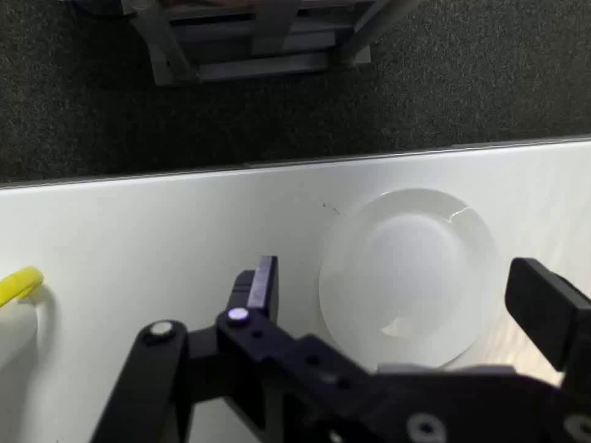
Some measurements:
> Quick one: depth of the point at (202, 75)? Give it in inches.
~45.8 inches.
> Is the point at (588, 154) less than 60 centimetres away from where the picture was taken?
Yes.
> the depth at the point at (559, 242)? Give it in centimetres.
~43.6 centimetres.
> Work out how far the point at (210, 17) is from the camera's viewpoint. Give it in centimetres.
~82.6 centimetres.
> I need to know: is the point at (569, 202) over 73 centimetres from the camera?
No.
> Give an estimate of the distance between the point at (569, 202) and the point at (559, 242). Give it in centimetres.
~4.2 centimetres.
